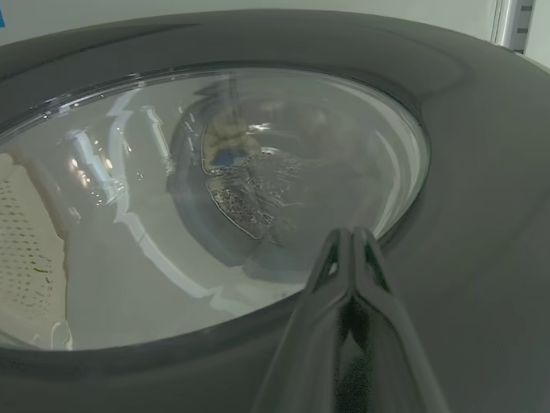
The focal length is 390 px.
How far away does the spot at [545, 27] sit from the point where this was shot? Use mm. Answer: 313 millimeters
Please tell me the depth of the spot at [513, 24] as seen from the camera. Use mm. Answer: 312 millimeters
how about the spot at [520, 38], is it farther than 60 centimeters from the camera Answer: no
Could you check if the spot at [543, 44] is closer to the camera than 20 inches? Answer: yes
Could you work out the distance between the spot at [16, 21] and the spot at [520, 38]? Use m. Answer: 0.487 meters
